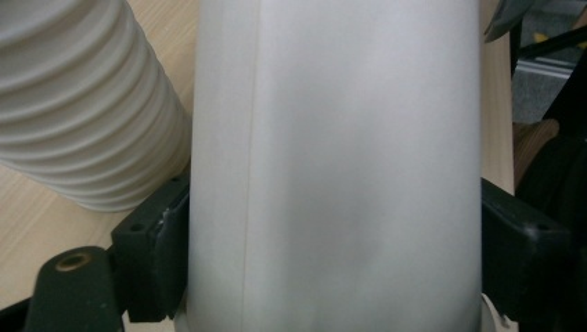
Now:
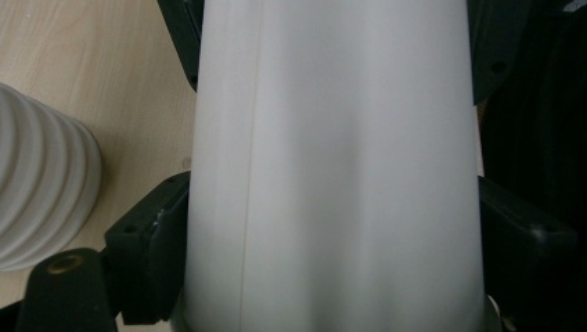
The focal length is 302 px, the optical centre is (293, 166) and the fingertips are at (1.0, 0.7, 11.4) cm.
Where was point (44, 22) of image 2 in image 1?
[179, 35]
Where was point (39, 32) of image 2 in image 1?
[171, 41]
